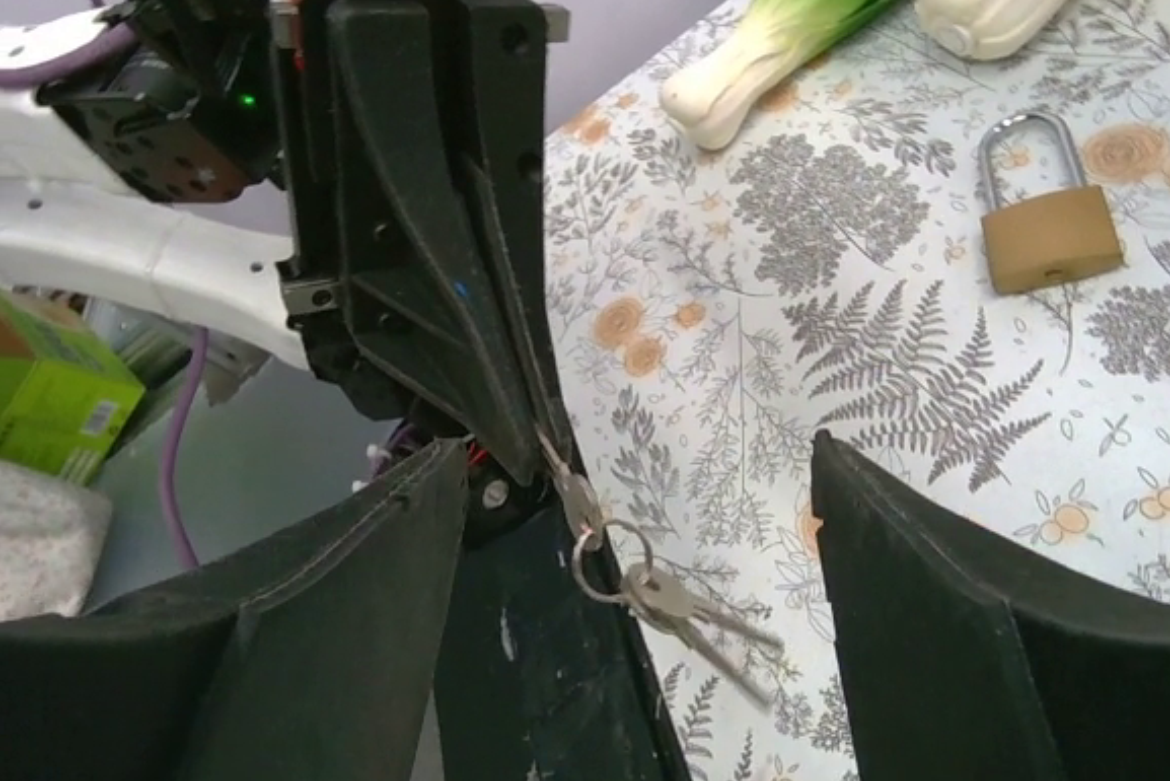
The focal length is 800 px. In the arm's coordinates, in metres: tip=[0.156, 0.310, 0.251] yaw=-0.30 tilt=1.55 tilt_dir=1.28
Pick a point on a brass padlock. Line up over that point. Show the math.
Brass padlock: at (1057, 238)
Spot straight below the gripper: (949, 733)
Gap right in the image ~ 0.102 m
Gap up in the image ~ 0.200 m
Image right, in the arm's axes = (cos(yaw), sin(yaw)) = (cos(-0.30), sin(-0.30)) = (0.955, -0.296)
Image up, in the arm's axes = (-sin(yaw), cos(yaw)) = (0.296, 0.955)
Move = gap right * image right + gap up * image up = 0.102 * (0.955, -0.296) + 0.200 * (0.296, 0.955) = (0.157, 0.161) m
Target = tip + move = (0.156, 0.310) + (0.157, 0.161) = (0.313, 0.471) m
Length of the move = sqrt(0.157**2 + 0.161**2) = 0.225 m
Lined up before moving (within 0.02 m)? 0.225 >= 0.02, so no
